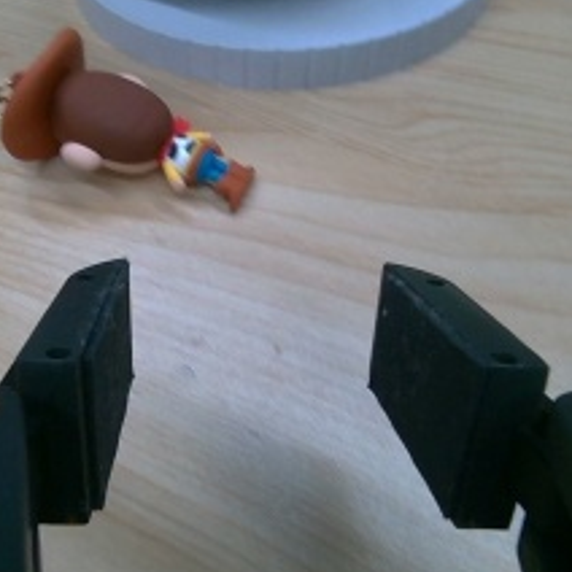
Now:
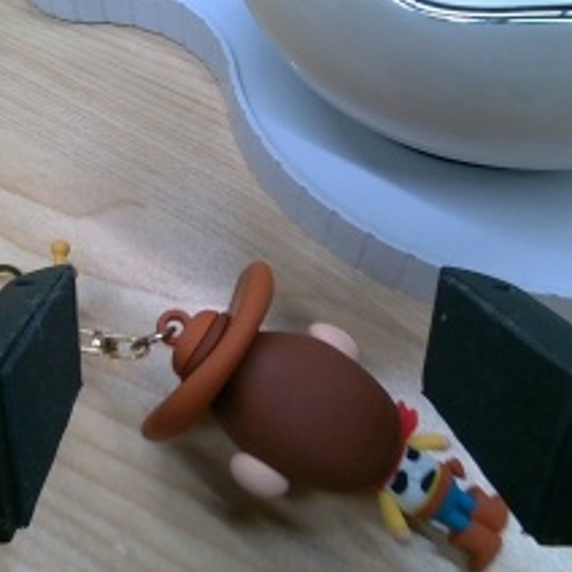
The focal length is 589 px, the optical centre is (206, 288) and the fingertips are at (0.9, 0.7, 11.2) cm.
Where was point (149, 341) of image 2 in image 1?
[3, 90]
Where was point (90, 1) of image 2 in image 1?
out of view
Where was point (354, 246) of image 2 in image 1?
[158, 50]
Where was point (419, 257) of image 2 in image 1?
[196, 41]
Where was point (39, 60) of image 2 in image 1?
out of view
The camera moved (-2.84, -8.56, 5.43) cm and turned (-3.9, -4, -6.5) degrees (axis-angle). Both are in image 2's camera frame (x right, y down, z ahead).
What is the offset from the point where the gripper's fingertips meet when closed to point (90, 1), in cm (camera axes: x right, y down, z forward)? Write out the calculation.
In image 1: out of view, so can't triangulate
Depth by eye: about 19.5 cm
Right of the camera = (x - centre x) * depth / focal length = (90 - 206) * 19.5 / 589 = -3.8 cm
Down from the camera = (y - centre y) * depth / focal length = (1 - 288) * 19.5 / 589 = -9.5 cm
From the fingertips = (right, down, depth) - fingertips = (-3.8, -9.5, 19.5) - (0.9, 0.7, 11.2) = (-4.7, -10.2, 8.3) cm
Between the fingers? no
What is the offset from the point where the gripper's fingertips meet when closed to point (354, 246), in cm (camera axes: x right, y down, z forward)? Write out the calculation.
In image 1: (158, 50)
Lens distortion: small
With the camera's turn undone = (158, 50) rotated by (3.9, 4, 6.5) degrees = (229, 1)
Disparity in y = 1 - 246 = -245 px
Pixels from centre = 1 - 288 = -287 px
Depth = (focal length * move down - pixels from centre * move ahead) / disparity = (589 * (-8.56) - (-287) * 5.43) / (-245) = (-5041.84 - (-1558.41)) / (-245) = -3483.43 / (-245) = 14.2 cm
Right of the camera = (x - centre x) * depth / focal length = (354 - 206) * 14.2 / 589 = 3.6 cm
Down from the camera = (y - centre y) * depth / focal length = (246 - 288) * 14.2 / 589 = -1.0 cm
From the fingertips = (right, down, depth) - fingertips = (3.6, -1.0, 14.2) - (0.9, 0.7, 11.2) = (2.7, -1.7, 3.0) cm
Between the fingers? no
